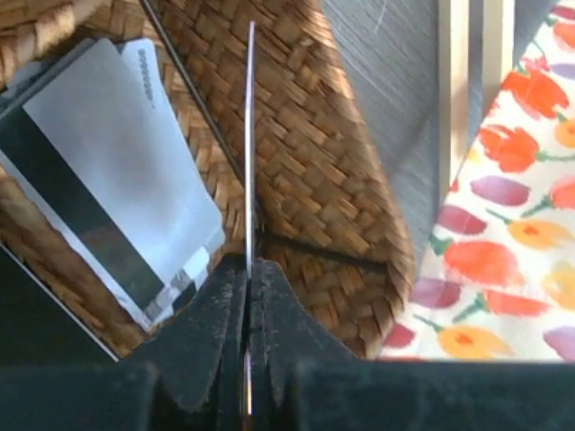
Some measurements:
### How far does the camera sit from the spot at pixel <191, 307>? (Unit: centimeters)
The camera is 11.1 centimeters from the spot at pixel <191, 307>.

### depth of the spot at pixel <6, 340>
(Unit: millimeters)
It's 162 millimeters away.

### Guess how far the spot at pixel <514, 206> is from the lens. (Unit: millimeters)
It's 295 millimeters away.

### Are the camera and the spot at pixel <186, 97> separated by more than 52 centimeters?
No

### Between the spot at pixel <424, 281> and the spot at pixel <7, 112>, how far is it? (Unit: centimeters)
Close to 18.4 centimeters.

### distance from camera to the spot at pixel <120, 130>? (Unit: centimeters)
Maybe 20.1 centimeters.

